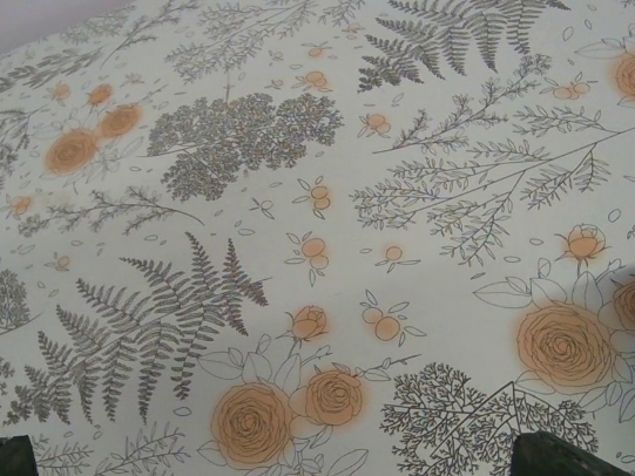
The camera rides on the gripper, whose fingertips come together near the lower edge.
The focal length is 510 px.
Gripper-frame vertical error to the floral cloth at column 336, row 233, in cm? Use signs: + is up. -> -2.3
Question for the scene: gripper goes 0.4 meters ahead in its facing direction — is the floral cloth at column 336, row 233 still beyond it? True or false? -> False
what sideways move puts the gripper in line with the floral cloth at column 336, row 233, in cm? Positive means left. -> -3.7
